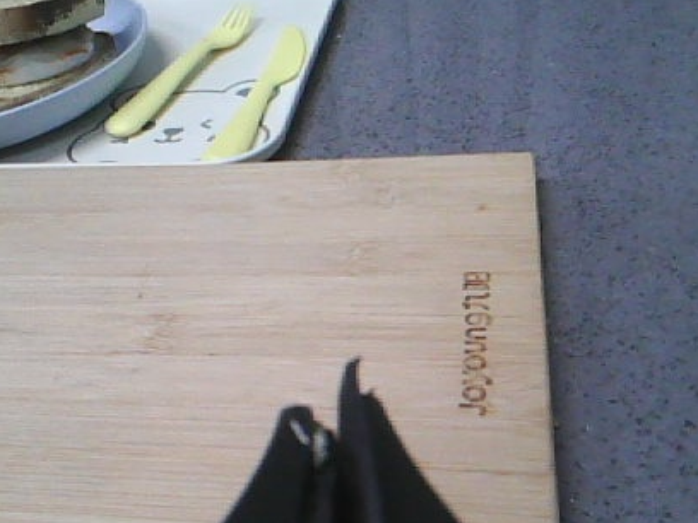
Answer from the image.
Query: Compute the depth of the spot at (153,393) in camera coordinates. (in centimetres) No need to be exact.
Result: 29 cm
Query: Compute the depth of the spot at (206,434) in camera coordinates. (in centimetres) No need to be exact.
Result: 28 cm
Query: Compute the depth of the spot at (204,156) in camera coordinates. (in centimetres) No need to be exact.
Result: 43 cm
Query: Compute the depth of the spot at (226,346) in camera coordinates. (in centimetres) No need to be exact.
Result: 31 cm
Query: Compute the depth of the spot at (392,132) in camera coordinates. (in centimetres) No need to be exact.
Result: 44 cm
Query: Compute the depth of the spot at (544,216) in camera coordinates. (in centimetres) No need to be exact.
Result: 37 cm
